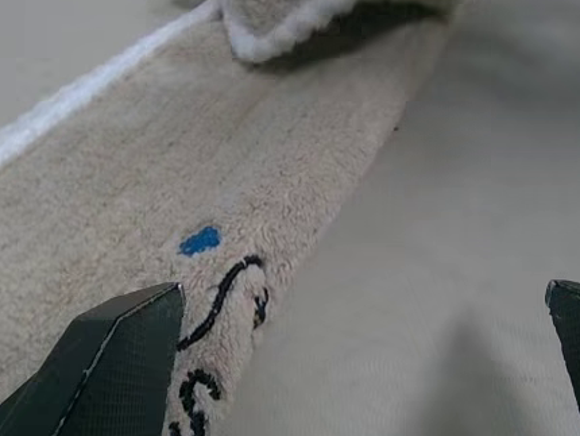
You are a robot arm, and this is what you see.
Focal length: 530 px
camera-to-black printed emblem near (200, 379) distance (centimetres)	10.7
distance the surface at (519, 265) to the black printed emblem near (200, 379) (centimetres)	8.3
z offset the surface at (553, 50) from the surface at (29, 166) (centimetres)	6.5
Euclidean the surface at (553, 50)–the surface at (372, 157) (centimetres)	10.6
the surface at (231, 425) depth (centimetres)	10.2
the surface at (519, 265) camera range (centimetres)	13.2
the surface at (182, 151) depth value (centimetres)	15.2
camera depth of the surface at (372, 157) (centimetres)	16.1
